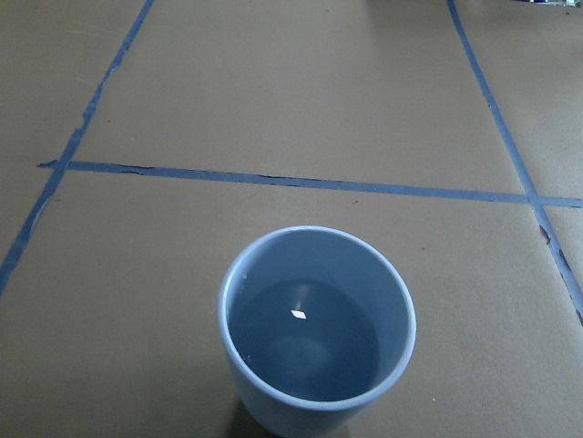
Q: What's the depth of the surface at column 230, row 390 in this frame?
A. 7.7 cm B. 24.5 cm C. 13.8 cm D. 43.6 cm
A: B
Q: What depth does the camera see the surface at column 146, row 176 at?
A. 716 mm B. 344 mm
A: B
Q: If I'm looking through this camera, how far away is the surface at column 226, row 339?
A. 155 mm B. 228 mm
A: A
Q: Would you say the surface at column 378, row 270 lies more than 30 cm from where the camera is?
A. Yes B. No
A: B
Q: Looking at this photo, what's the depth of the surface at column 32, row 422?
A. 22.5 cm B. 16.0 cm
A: A
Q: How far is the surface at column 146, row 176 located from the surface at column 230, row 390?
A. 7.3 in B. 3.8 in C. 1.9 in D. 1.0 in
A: A
